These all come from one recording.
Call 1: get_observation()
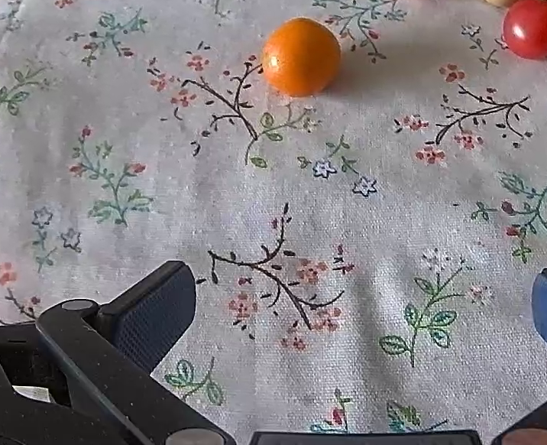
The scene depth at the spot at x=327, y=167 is 235 millimeters.
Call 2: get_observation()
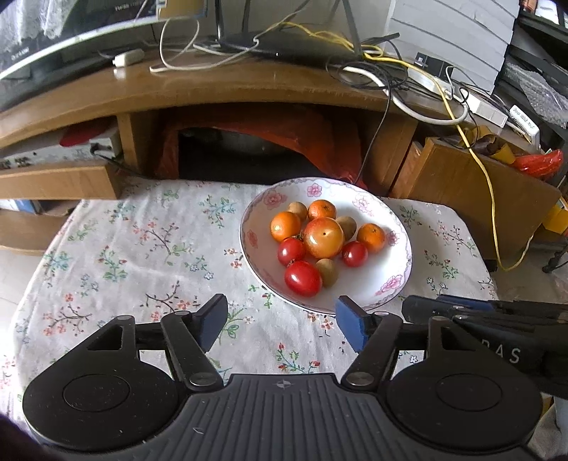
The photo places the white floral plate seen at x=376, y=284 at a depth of 260 millimeters.
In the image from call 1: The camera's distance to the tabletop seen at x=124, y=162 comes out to 253 millimeters.
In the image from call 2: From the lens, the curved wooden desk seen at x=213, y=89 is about 254 millimeters away.
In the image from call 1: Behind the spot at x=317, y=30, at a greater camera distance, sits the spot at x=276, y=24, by 40 millimeters.
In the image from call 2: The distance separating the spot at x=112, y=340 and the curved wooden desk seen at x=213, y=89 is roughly 270 millimeters.
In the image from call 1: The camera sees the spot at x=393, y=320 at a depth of 206 millimeters.
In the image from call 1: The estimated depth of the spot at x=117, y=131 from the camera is 260 millimeters.
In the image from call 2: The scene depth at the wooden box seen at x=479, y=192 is 346 millimeters.
